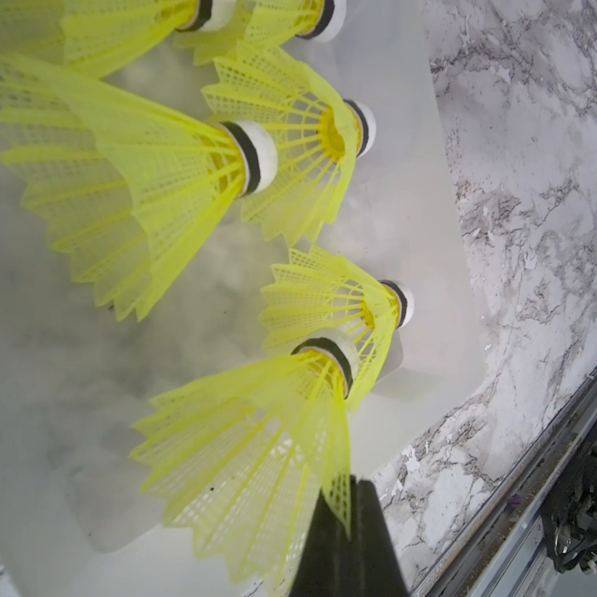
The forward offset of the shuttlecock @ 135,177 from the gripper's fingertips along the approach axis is 2.1 centimeters.
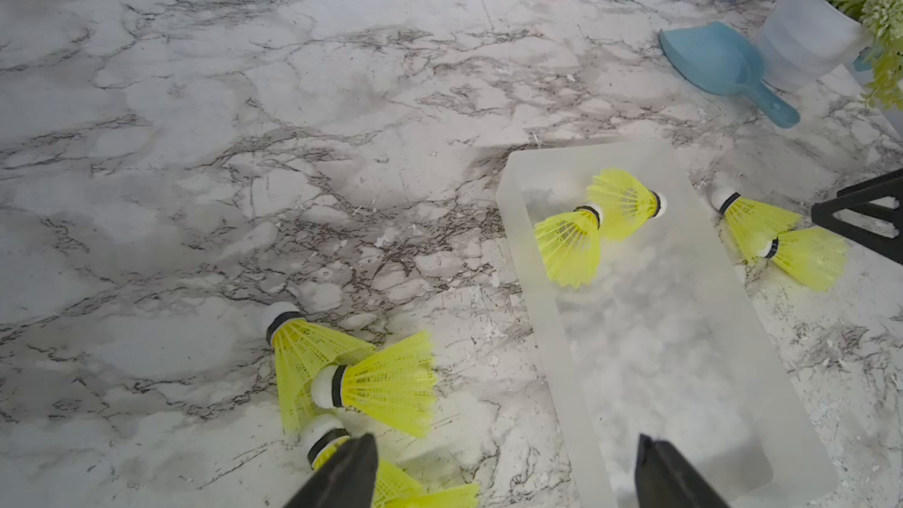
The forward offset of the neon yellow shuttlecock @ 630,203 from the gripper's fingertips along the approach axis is 27.1 centimeters.
